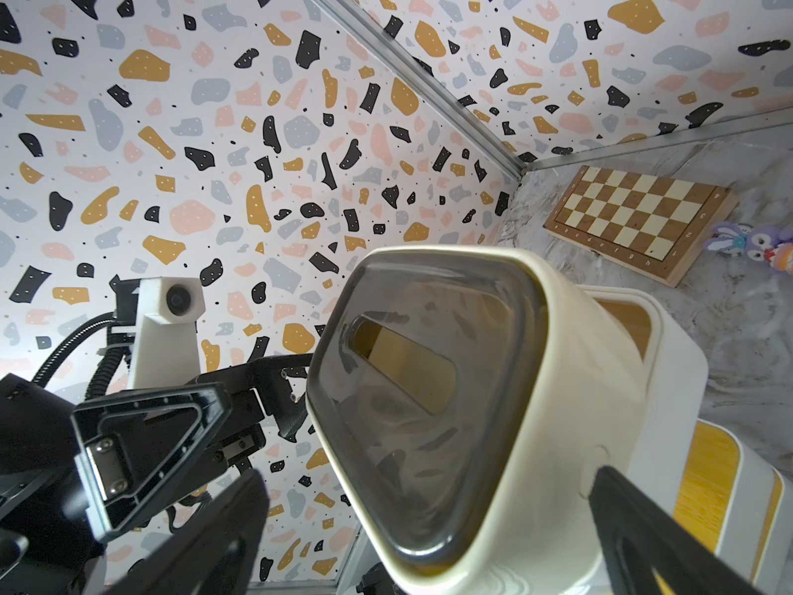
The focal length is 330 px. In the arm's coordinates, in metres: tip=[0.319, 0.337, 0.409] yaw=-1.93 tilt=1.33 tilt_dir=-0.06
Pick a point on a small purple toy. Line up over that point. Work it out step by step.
Small purple toy: pixel (764, 248)
Spot straight below the gripper: (766, 568)
Gap right in the image ≈ 0.125 m
Gap up in the image ≈ 0.244 m
Image right, in the arm's axes = (cos(yaw), sin(yaw)) = (cos(-1.93), sin(-1.93)) = (-0.352, -0.936)
Image up, in the arm's axes = (-sin(yaw), cos(yaw)) = (0.936, -0.352)
Move = gap right * image right + gap up * image up = 0.125 * (-0.352, -0.936) + 0.244 * (0.936, -0.352) = (0.184, -0.203) m
New position = tip + move = (0.319, 0.337) + (0.184, -0.203) = (0.503, 0.134) m
Length of the move = sqrt(0.184^2 + (-0.203)^2) = 0.274 m
Lined up before the move (within 0.02 m)? 0.274 >= 0.02, so no
